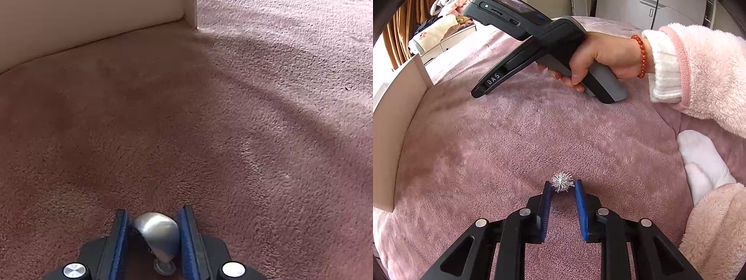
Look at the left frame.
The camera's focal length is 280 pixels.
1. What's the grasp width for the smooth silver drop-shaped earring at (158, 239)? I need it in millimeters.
14 millimeters
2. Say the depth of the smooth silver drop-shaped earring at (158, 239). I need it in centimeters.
10.5 centimeters
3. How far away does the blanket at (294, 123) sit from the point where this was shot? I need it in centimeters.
14.3 centimeters
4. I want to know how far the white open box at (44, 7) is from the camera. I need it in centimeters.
18.4 centimeters
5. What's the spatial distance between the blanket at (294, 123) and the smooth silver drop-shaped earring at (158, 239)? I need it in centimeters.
9.7 centimeters
